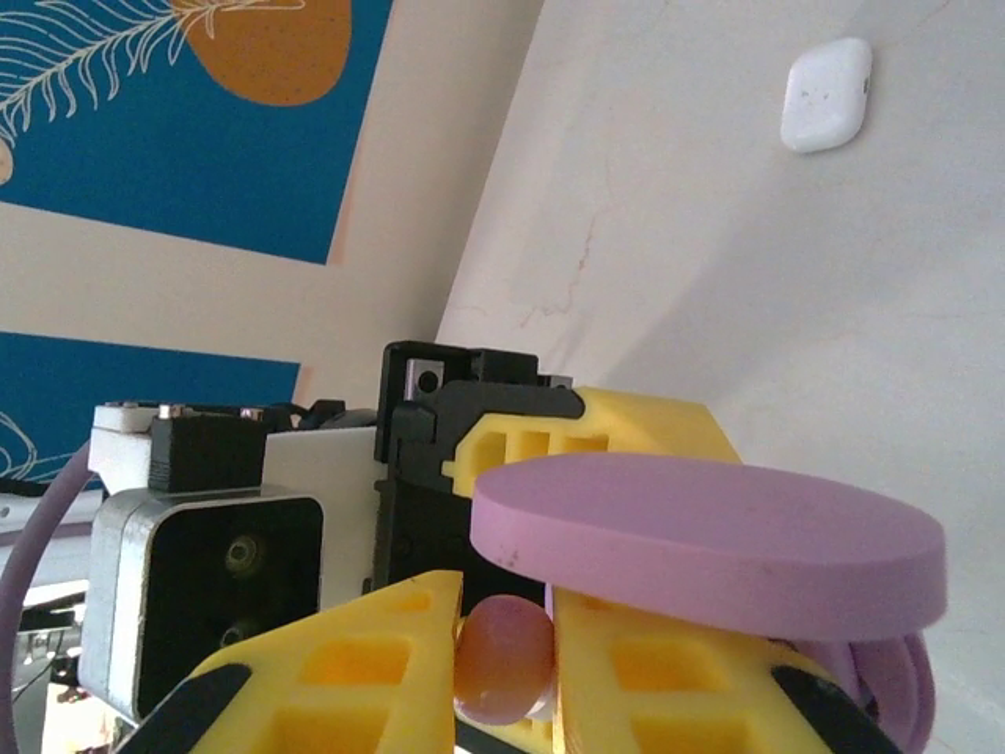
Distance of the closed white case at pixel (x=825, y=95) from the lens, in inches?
13.5 in
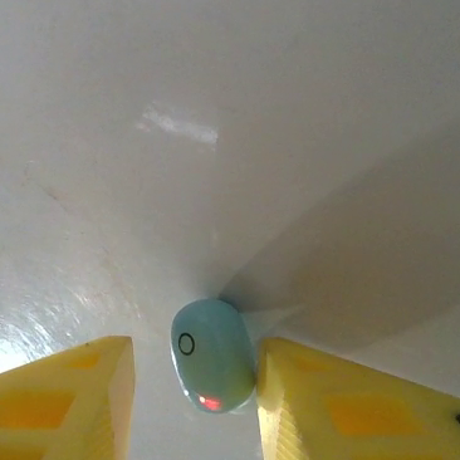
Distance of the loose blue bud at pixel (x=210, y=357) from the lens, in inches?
3.7 in
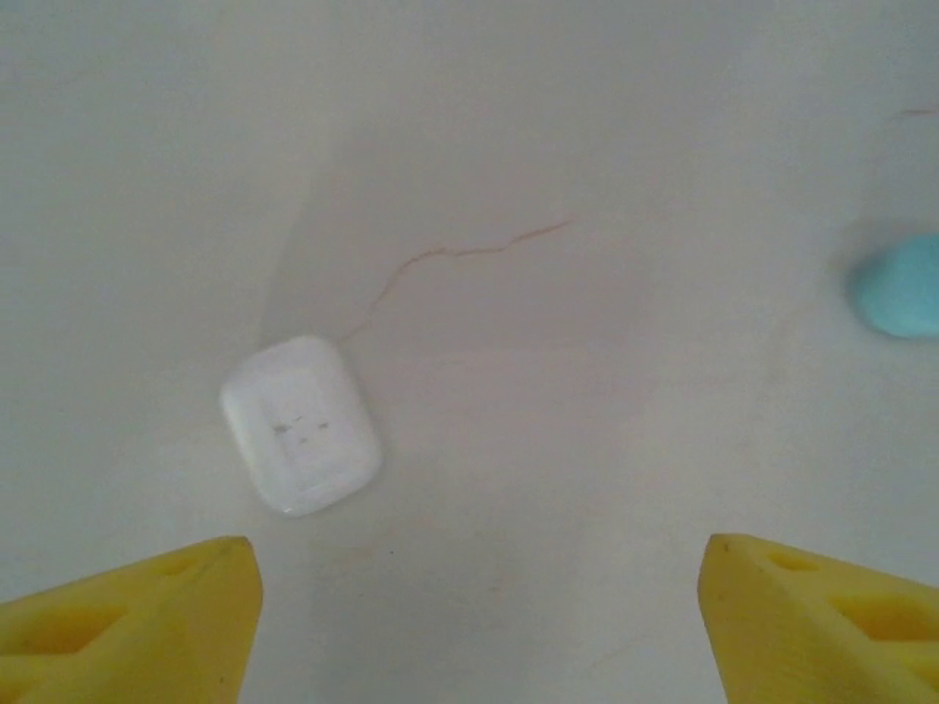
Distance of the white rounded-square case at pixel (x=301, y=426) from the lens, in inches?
7.7 in
